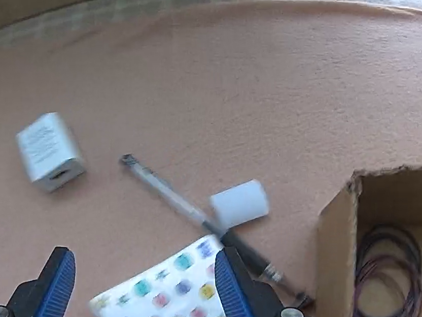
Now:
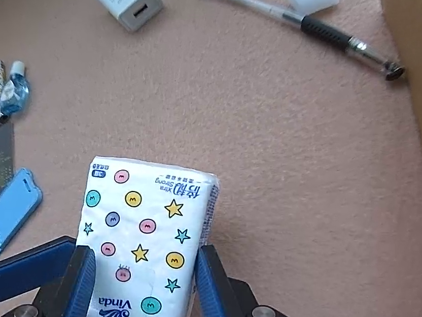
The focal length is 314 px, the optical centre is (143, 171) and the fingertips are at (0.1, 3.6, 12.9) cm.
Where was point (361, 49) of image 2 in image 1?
[276, 279]
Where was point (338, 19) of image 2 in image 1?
[263, 232]
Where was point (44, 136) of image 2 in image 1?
out of view
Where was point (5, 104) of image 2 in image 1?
out of view
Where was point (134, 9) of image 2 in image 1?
[51, 175]
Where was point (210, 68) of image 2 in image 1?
[116, 263]
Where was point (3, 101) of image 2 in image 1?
out of view
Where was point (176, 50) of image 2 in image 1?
[88, 232]
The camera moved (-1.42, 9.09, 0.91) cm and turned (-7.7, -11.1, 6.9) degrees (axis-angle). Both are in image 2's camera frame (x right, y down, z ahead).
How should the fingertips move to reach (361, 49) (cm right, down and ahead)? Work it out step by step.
Match in image 1: (276, 279)
Lens distortion: too large to triangulate
Depth by eye ≈ 12.7 cm
Right of the camera ≈ 11.6 cm
Down from the camera ≈ -6.5 cm
From the fingertips = (right, down, depth) - fingertips = (11.6, -6.5, 12.7) - (0.1, 3.6, 12.9) = (11.5, -10.1, -0.2) cm
Between the fingers? no
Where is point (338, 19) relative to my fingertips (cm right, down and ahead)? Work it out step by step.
Match in image 1: (263, 232)
Lens distortion: too large to triangulate
Depth by eye ≈ 14.0 cm
Right of the camera ≈ 11.2 cm
Down from the camera ≈ -8.8 cm
From the fingertips = (right, down, depth) - fingertips = (11.2, -8.8, 14.0) - (0.1, 3.6, 12.9) = (11.1, -12.4, 1.1) cm
Between the fingers? no
